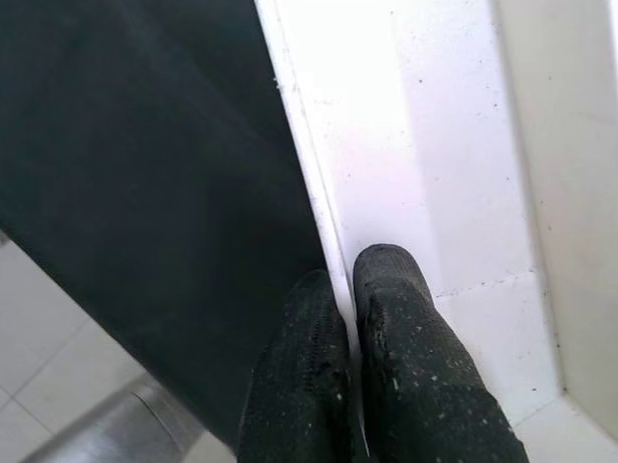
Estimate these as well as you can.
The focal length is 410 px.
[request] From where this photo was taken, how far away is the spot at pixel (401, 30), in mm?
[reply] About 122 millimetres.
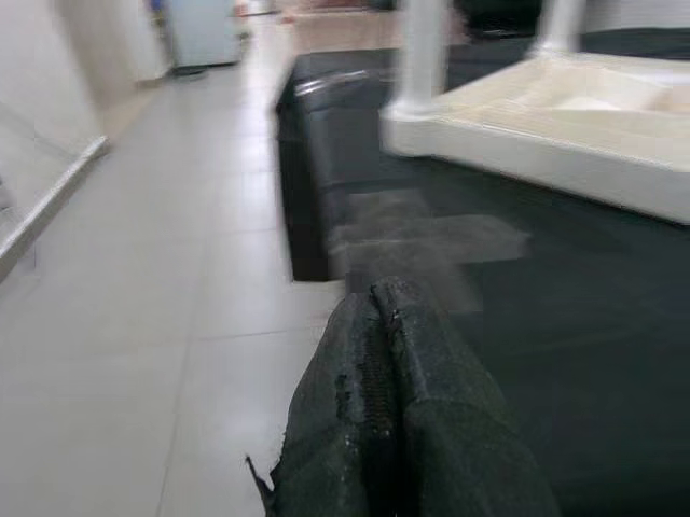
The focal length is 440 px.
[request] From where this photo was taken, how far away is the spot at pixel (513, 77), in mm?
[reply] About 527 millimetres.
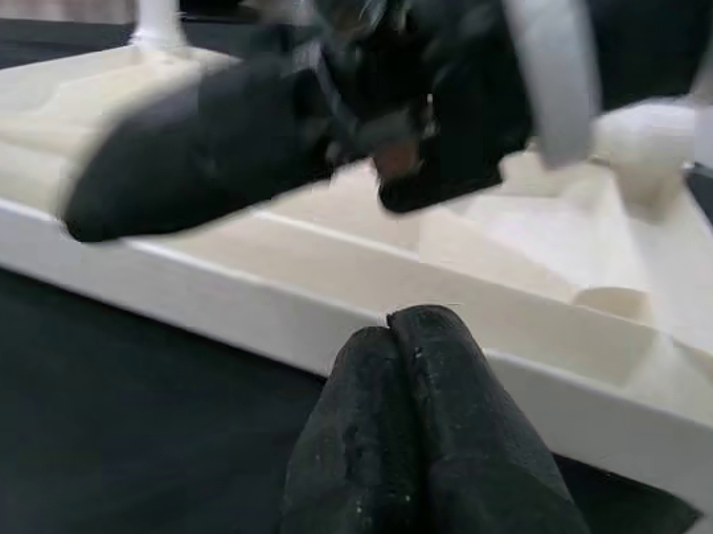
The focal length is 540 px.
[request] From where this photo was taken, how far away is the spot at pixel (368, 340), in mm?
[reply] About 81 millimetres.
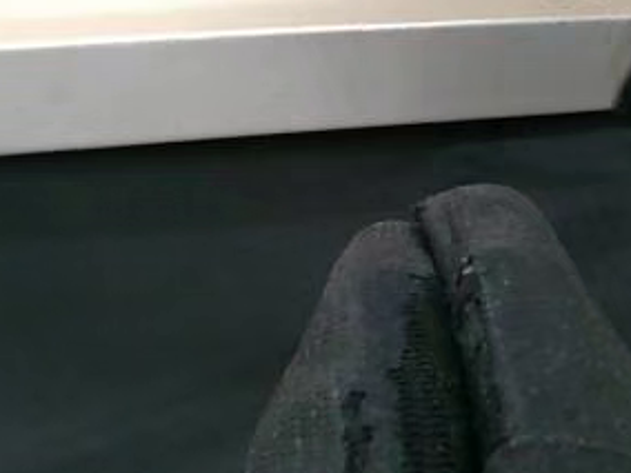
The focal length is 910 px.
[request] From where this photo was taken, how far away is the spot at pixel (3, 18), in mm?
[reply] About 244 millimetres.
